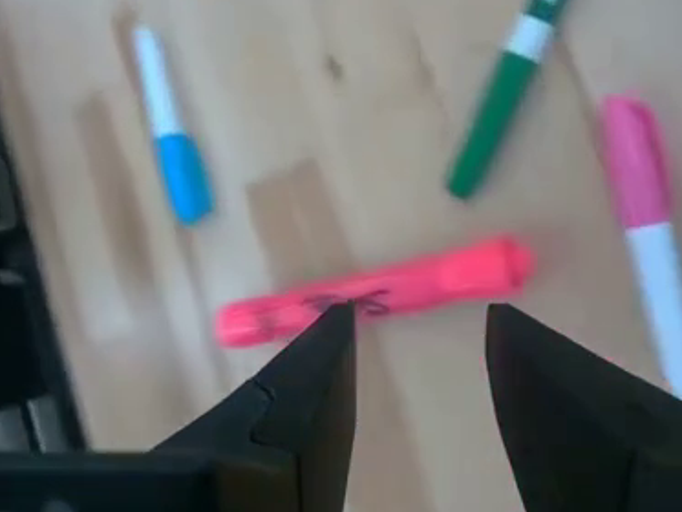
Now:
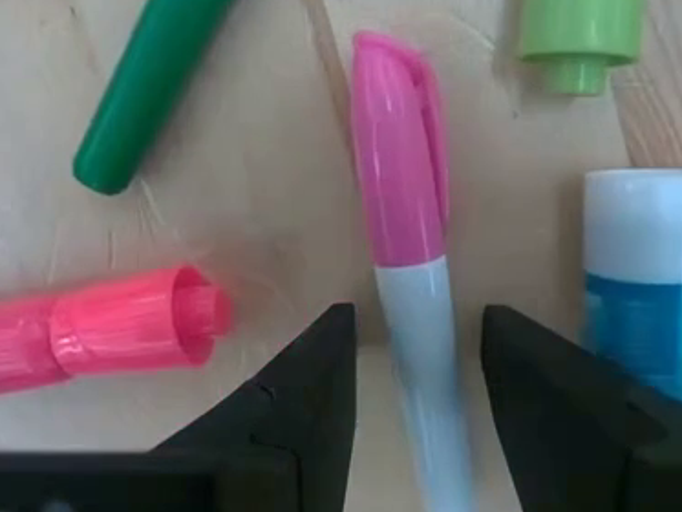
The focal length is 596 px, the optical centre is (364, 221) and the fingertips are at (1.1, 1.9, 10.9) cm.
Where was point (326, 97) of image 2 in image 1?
[587, 131]
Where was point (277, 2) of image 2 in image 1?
[554, 83]
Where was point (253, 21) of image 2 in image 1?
[540, 96]
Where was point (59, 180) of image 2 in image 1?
[436, 193]
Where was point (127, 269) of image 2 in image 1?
[476, 240]
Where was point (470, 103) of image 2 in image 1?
out of view
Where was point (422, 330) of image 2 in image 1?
[654, 265]
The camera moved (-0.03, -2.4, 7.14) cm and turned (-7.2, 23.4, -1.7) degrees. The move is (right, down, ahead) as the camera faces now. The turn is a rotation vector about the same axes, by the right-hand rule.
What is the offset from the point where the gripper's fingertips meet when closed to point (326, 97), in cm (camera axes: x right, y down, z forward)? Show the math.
In image 1: (587, 131)
Lens distortion: small
With the camera's turn undone = (587, 131) rotated by (7.2, -23.4, 1.7) degrees = (340, 63)
Shift in y = 63 - 97 = -34 px
Pixels from centre = 63 - 221 = -158 px
Depth = (focal length * move down - pixels from centre * move ahead) / shift = (596 * (-2.4) - (-158) * 7.14) / (-34) = (-1430.4 - (-1128.12)) / (-34) = -302.28 / (-34) = 8.9 cm
Right of the camera = (x - centre x) * depth / focal length = (326 - 364) * 8.9 / 596 = -0.6 cm
Down from the camera = (y - centre y) * depth / focal length = (97 - 221) * 8.9 / 596 = -1.9 cm
From the fingertips = (right, down, depth) - fingertips = (-0.6, -1.9, 8.9) - (1.1, 1.9, 10.9) = (-1.7, -3.8, -2.0) cm
Between the fingers? no
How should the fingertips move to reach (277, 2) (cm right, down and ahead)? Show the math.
In image 1: (554, 83)
Lens distortion: small, but the point shifts too little to triangulate reliably
Depth by eye ≈ 9.3 cm
Right of the camera = (x - centre x) * depth / focal length = (277 - 364) * 9.3 / 596 = -1.4 cm
Down from the camera = (y - centre y) * depth / focal length = (2 - 221) * 9.3 / 596 = -3.4 cm
From the fingertips = (right, down, depth) - fingertips = (-1.4, -3.4, 9.3) - (1.1, 1.9, 10.9) = (-2.5, -5.3, -1.6) cm
Between the fingers? no
